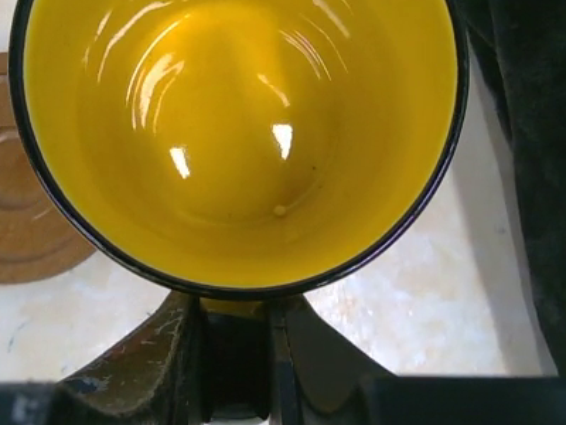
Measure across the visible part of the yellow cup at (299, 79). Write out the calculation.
Actual size ≈ 8.4 cm
Endpoints: (10, 79), (466, 79)
Size in pixels = 466 - 10 = 456 px
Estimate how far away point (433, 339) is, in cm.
28.0
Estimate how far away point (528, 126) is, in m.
0.240
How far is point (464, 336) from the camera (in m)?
0.282
